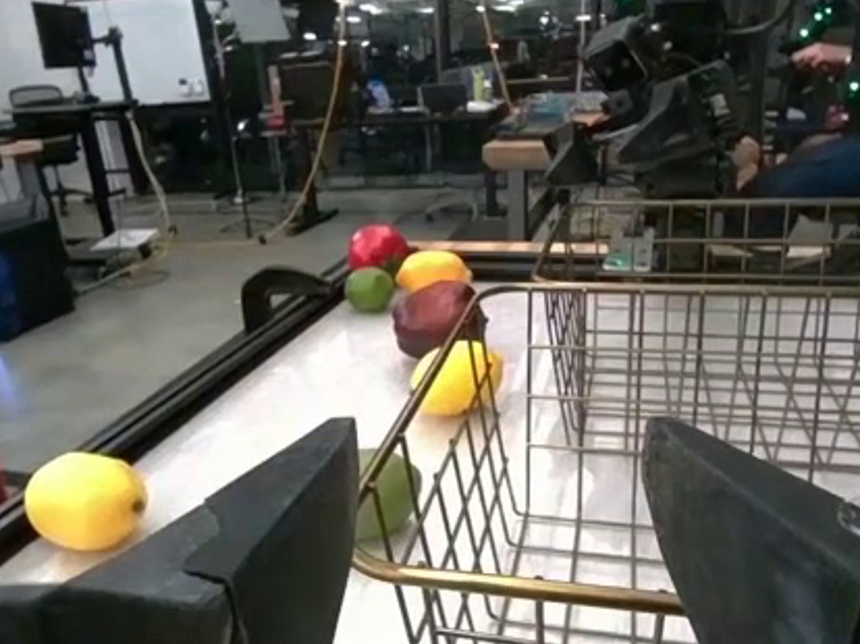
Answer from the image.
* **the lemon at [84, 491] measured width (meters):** 0.06
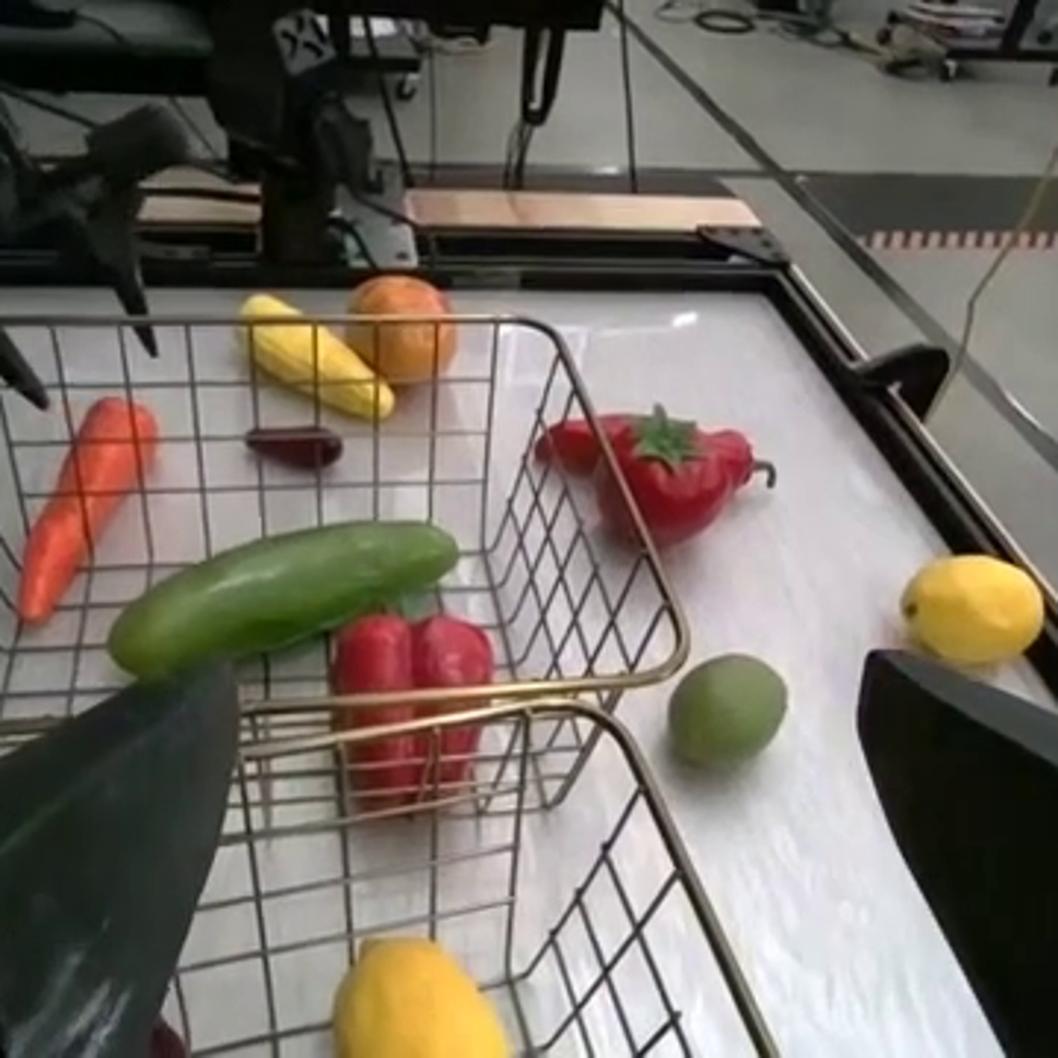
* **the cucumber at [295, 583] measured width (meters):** 0.05
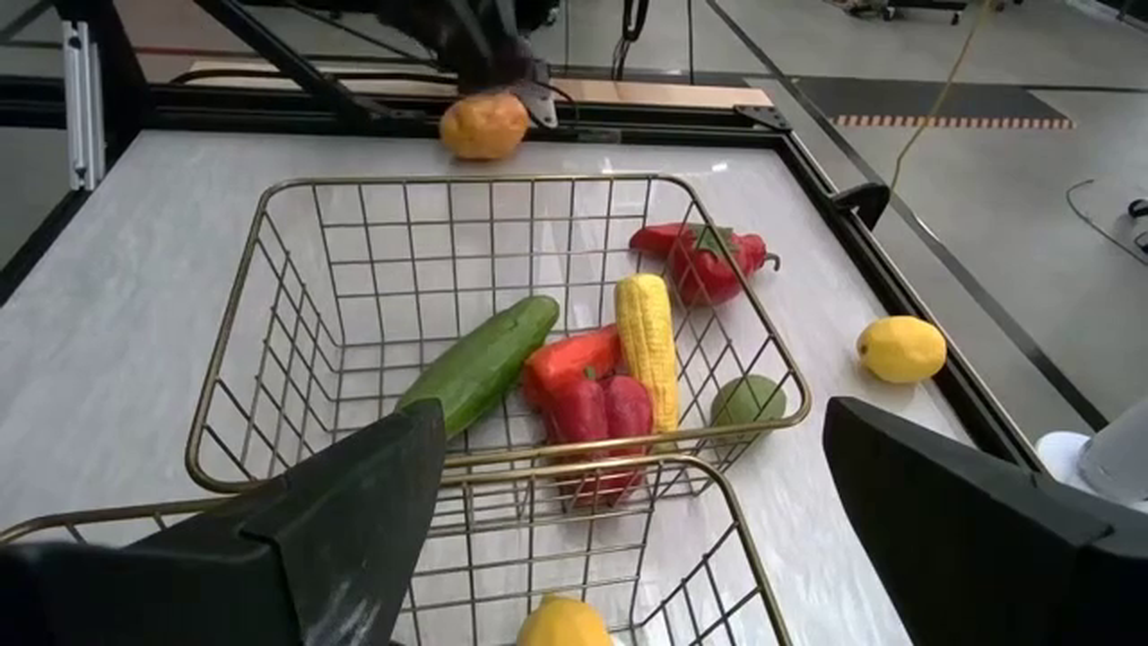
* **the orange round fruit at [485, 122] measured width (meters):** 0.09
